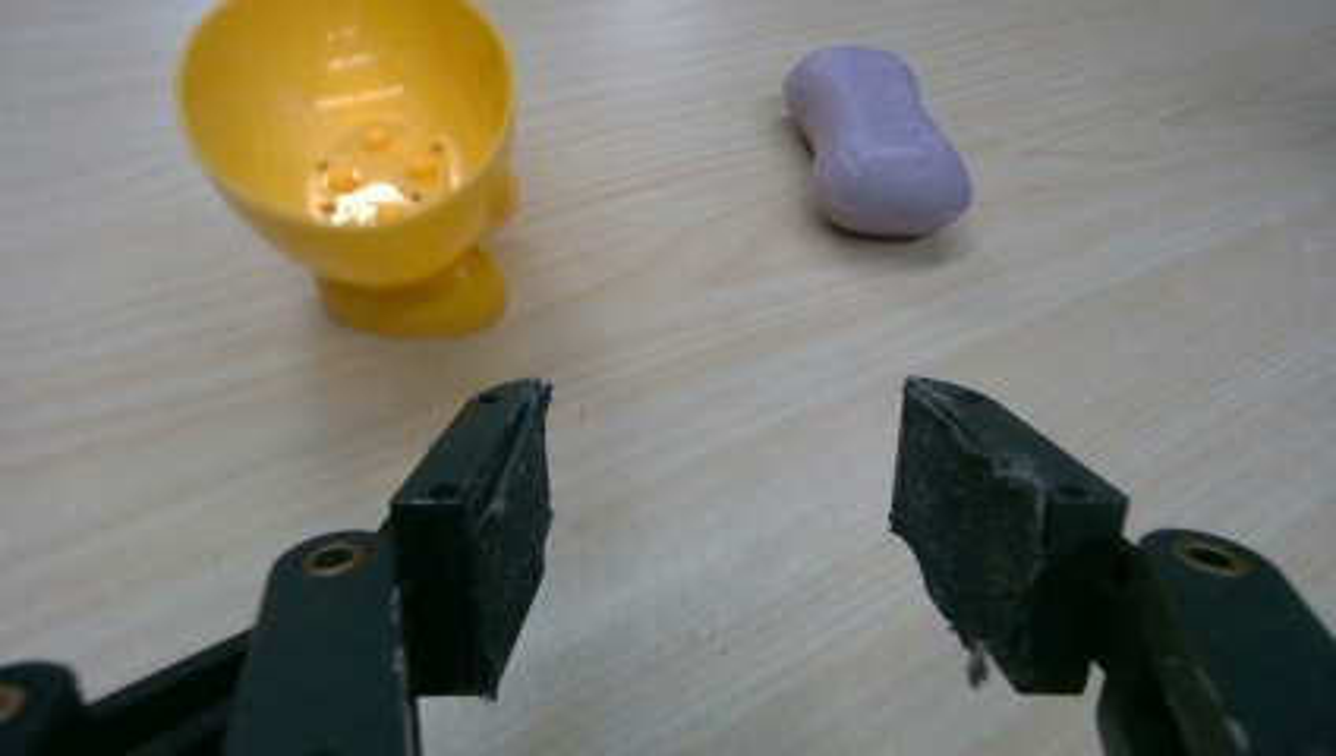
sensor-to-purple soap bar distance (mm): 207
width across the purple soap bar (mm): 41
